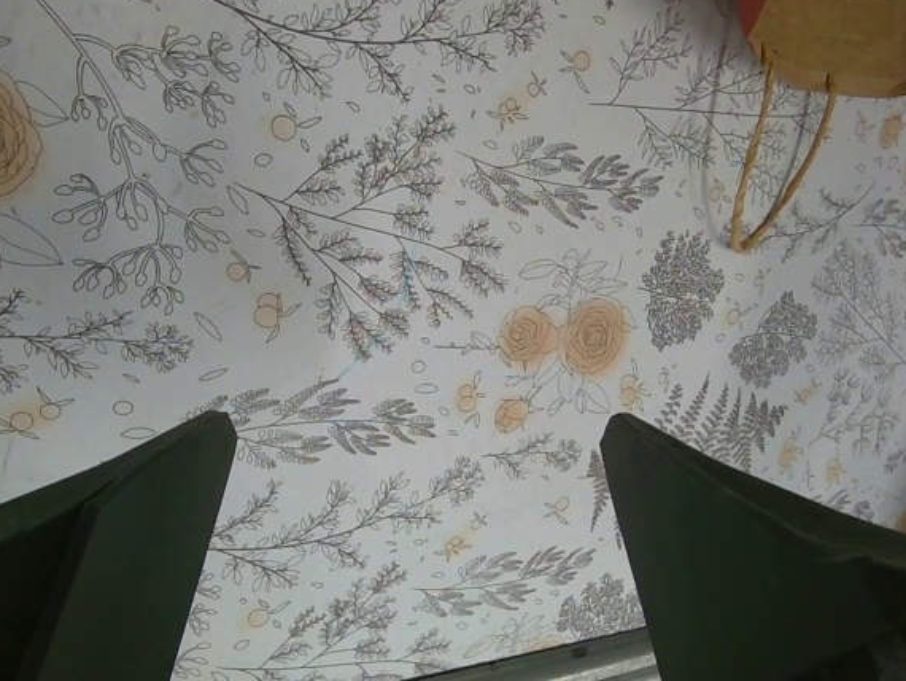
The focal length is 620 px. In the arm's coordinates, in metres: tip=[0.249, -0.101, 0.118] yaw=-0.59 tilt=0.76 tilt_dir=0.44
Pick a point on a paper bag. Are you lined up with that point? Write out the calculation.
Paper bag: pixel (846, 18)
Where the gripper would land if it went straight down: (301, 332)
Gap right in the picture ≈ 0.290 m
Gap up in the picture ≈ 0.142 m
Picture right, in the arm's axes = (cos(yaw), sin(yaw)) = (cos(-0.59), sin(-0.59)) = (0.831, -0.556)
Picture up, in the arm's axes = (-sin(yaw), cos(yaw)) = (0.556, 0.831)
Move = gap right * picture right + gap up * picture up = 0.290 * (0.831, -0.556) + 0.142 * (0.556, 0.831) = (0.320, -0.043) m
New position = tip + move = (0.249, -0.101) + (0.320, -0.043) = (0.569, -0.144) m
Distance to move = sqrt(0.320^2 + (-0.043)^2) = 0.323 m
Lined up (within 0.02 m)? 0.323 >= 0.02, so no
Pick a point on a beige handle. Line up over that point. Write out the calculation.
Beige handle: pixel (739, 245)
Where the gripper would land if it went straight down: (301, 332)
Gap right in the picture ≈ 0.237 m
Gap up in the picture ≈ 0.026 m
Picture right, in the arm's axes = (cos(yaw), sin(yaw)) = (cos(-0.59), sin(-0.59)) = (0.831, -0.556)
Picture up, in the arm's axes = (-sin(yaw), cos(yaw)) = (0.556, 0.831)
Move = gap right * picture right + gap up * picture up = 0.237 * (0.831, -0.556) + 0.026 * (0.556, 0.831) = (0.211, -0.110) m
New position = tip + move = (0.249, -0.101) + (0.211, -0.110) = (0.460, -0.211) m
Distance to move = sqrt(0.211^2 + (-0.110)^2) = 0.238 m
Lined up already (within 0.02 m)? 0.238 >= 0.02, so no
